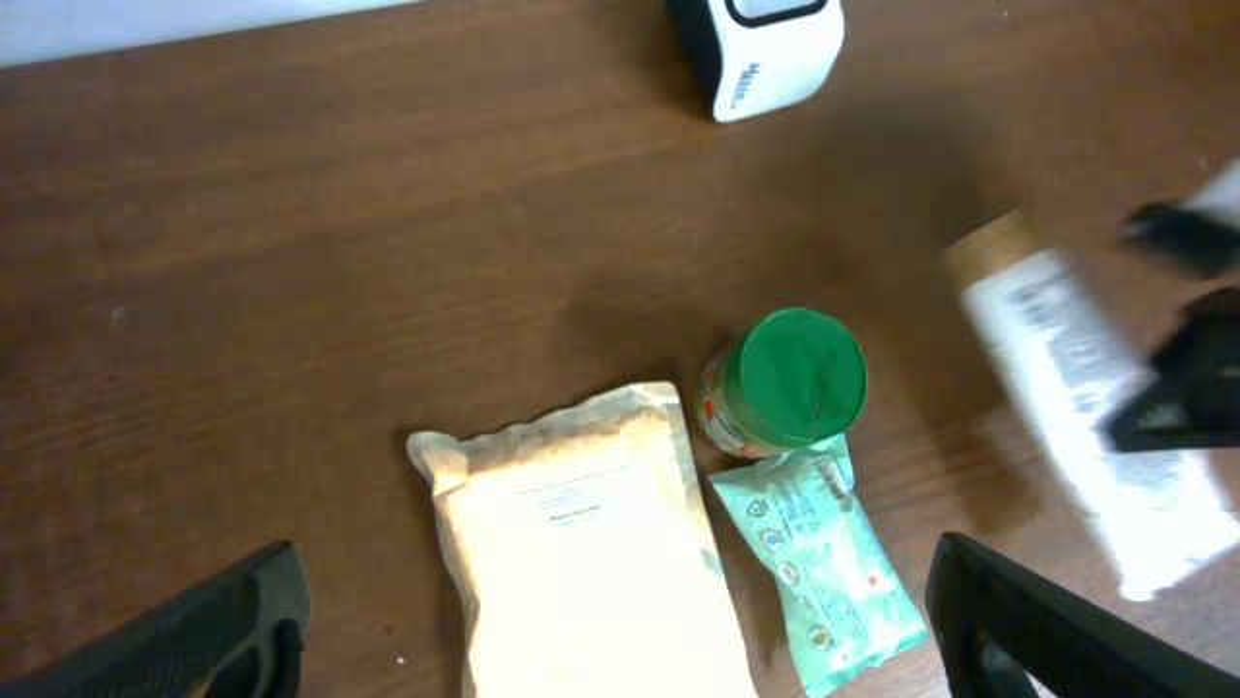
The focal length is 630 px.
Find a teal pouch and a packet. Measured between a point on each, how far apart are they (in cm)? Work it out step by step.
Teal pouch: pixel (855, 623), depth ≈ 32.1 cm
Packet: pixel (574, 526), depth ≈ 32.5 cm
Offset in the image plane ≈ 15.2 cm
Depth offset = 32.5 - 32.1 = 0.4 cm
Total distance = sqrt(offset in the image plane^2 + depth offset^2) = sqrt(15.2^2 + 0.4^2) = 15.2 cm
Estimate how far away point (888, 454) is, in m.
0.386
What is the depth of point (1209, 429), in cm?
31.4
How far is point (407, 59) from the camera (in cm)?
40.8
